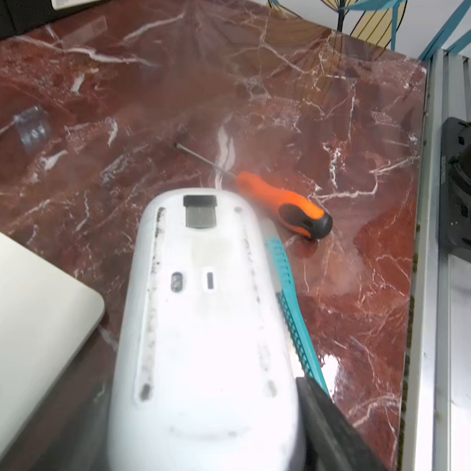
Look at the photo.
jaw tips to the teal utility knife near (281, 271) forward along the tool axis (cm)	11.1
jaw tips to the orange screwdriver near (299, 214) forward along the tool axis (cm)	14.8
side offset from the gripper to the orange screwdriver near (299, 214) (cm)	right by 7.4
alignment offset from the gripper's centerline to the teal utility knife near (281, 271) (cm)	right by 5.4 and down by 3.9
